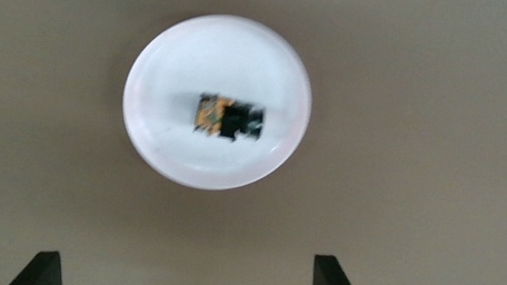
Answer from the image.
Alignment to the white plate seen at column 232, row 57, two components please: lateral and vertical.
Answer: I'd say 2.6 cm right and 7.9 cm up.
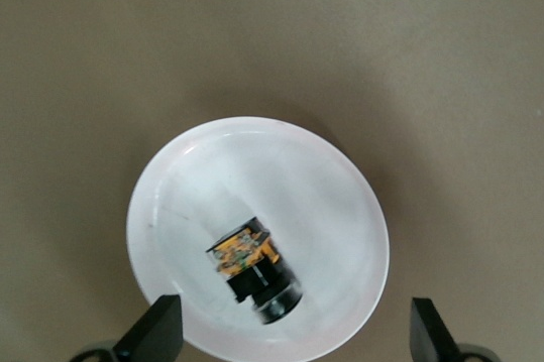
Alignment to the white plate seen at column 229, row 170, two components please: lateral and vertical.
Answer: I'd say 5.6 cm left and 4.2 cm up.
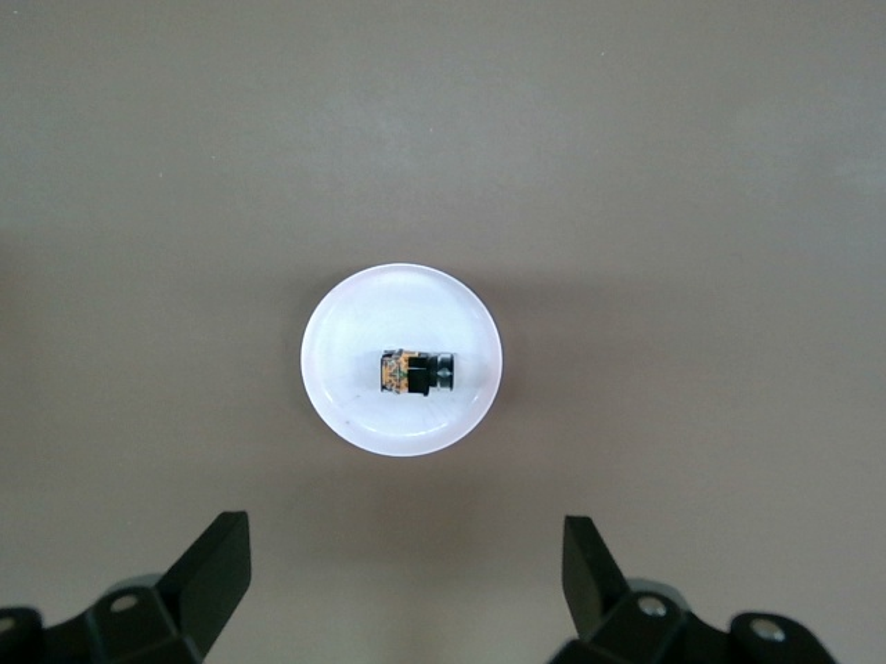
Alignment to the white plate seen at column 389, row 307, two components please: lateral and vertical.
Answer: I'd say 3.9 cm left and 4.5 cm up.
